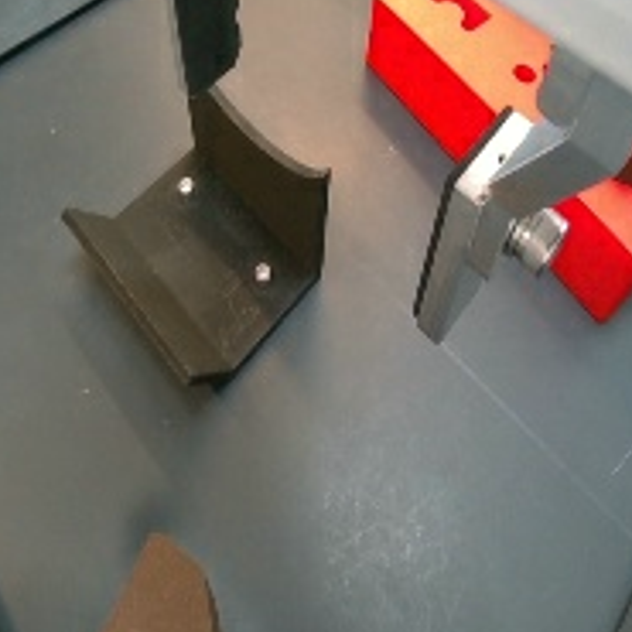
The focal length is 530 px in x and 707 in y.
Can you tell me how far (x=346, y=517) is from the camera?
0.29 m

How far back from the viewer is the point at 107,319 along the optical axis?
0.33m

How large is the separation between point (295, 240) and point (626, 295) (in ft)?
0.68

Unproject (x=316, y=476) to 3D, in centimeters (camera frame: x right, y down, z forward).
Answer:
(0.0, 6.5, 29.4)

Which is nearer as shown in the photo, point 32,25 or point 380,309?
point 380,309

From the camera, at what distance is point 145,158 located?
37.8 centimetres

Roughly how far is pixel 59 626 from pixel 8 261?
7.04 inches

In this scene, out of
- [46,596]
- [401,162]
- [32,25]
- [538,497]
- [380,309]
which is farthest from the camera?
[32,25]

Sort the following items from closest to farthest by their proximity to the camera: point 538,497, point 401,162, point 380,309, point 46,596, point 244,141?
point 46,596 < point 538,497 < point 244,141 < point 380,309 < point 401,162

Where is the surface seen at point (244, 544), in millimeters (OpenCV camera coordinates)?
(-37, 88, 278)

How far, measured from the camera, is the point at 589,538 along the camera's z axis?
29.0cm

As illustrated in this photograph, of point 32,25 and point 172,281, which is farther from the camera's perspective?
point 32,25

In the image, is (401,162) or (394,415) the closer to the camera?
(394,415)

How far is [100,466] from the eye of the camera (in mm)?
290

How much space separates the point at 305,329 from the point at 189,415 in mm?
79

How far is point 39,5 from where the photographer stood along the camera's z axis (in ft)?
1.37

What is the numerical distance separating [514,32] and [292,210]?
0.20 metres

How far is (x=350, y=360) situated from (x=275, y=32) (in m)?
0.24

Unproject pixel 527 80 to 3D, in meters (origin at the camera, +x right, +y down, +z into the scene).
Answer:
(0.147, -0.123, 0.369)

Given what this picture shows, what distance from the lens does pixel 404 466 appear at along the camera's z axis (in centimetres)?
29.9

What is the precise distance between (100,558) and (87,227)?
14.2cm

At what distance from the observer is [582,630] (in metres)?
0.27

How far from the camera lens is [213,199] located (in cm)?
35.6
